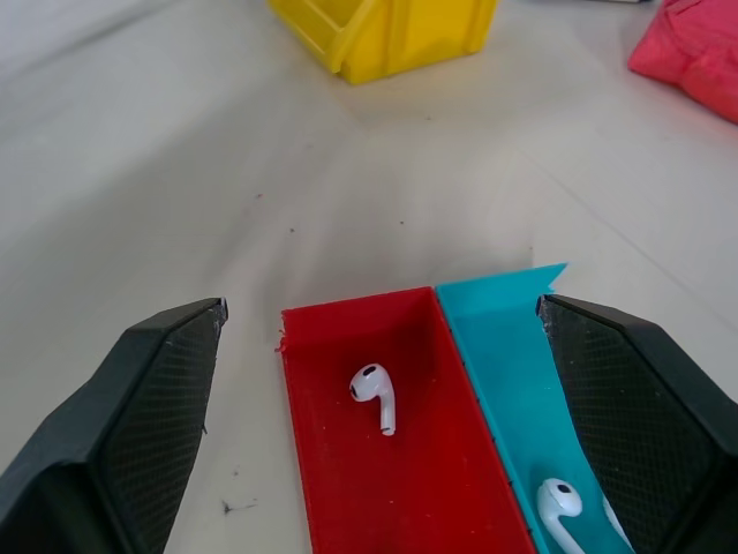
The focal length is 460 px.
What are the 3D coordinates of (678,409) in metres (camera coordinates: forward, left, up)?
(0.061, -0.043, -0.018)

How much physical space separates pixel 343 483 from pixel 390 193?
0.626 ft

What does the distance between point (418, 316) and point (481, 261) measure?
0.256 feet

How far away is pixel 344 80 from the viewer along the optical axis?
38.7cm

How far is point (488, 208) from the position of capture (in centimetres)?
31.3

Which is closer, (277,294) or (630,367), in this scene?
(630,367)

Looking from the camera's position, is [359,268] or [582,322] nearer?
[582,322]

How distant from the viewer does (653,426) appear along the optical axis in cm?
6.6

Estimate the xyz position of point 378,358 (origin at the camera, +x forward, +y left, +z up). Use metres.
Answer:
(0.225, -0.009, -0.040)

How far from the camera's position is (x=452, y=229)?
0.299 meters

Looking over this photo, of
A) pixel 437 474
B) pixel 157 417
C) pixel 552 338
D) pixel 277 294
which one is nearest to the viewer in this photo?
pixel 157 417

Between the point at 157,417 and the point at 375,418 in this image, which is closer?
the point at 157,417

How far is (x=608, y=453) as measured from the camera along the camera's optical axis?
0.076 m

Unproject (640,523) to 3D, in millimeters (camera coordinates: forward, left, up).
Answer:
(68, -42, -37)

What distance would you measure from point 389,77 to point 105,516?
0.395 meters

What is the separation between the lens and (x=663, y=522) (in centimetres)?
6.4

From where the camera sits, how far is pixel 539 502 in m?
0.182

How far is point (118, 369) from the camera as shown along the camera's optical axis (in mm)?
67

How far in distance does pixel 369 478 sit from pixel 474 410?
5.4cm

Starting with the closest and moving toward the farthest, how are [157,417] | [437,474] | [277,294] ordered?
[157,417]
[437,474]
[277,294]

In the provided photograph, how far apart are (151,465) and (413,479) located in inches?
5.89

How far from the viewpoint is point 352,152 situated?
336mm

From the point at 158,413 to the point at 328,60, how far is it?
345 millimetres
